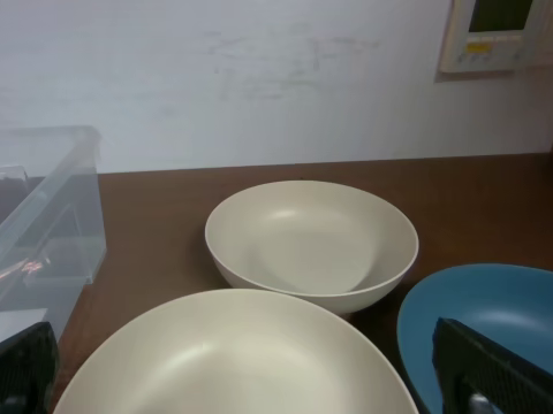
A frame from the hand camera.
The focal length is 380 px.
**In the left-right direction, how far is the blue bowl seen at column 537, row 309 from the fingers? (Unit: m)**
right by 0.245

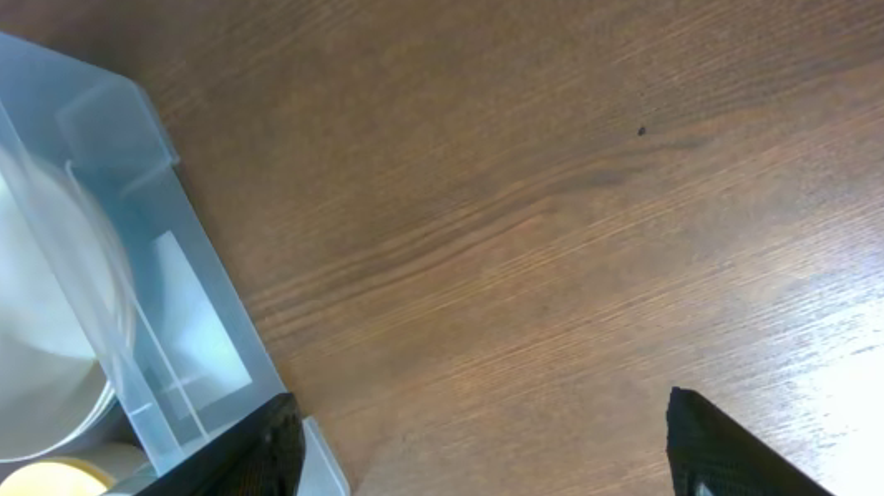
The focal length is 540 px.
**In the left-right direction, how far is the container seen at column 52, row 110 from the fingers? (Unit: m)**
left by 0.236

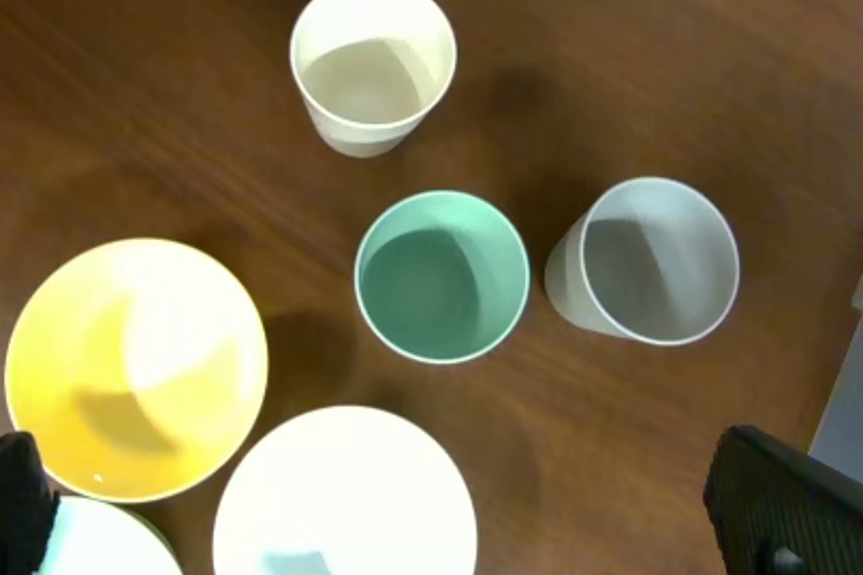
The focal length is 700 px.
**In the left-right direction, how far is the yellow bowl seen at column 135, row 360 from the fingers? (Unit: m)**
left by 0.132

